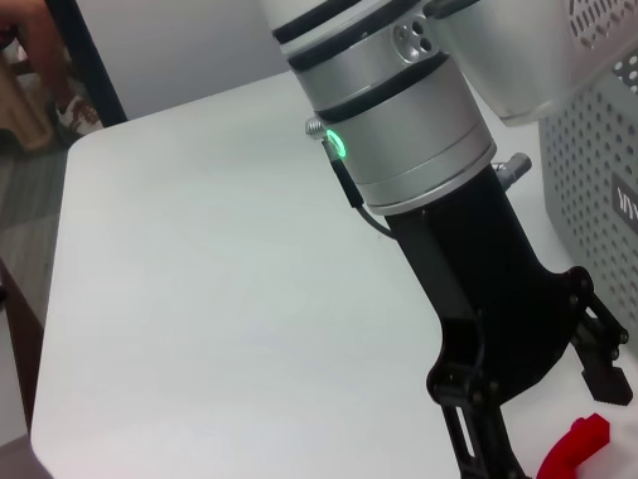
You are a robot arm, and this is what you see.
The red block at column 569, row 460 and point column 486, row 259: which one is nearer to the camera? point column 486, row 259
Point column 557, row 248 and point column 206, row 173: which one is nearer to the camera? point column 557, row 248
Point column 5, row 241 and point column 280, row 311: which one is nearer to the camera? point column 280, row 311
Point column 221, row 261 and point column 119, row 463: which one is nearer to the camera? point column 119, row 463
Report the point-to-point distance between the red block at column 569, row 460 and point column 221, row 261. about 28.4 cm
